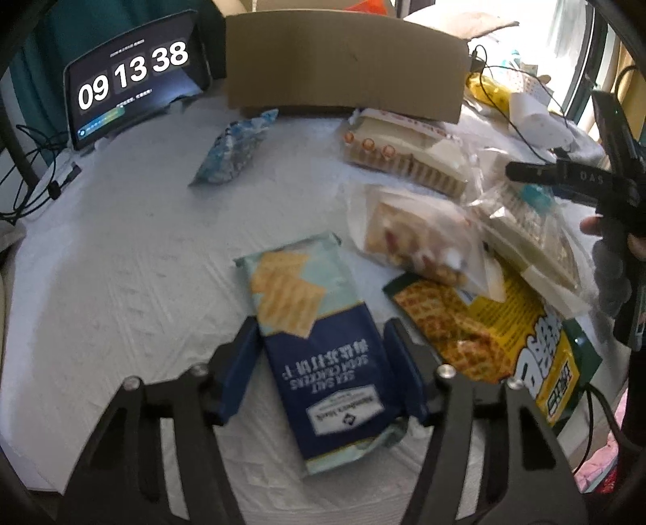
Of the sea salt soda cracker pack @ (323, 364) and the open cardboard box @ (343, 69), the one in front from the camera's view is the sea salt soda cracker pack.
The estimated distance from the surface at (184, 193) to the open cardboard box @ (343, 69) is 190 millimetres.
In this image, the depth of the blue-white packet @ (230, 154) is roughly 161 millimetres.
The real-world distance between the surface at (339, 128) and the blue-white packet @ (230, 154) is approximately 129 millimetres.
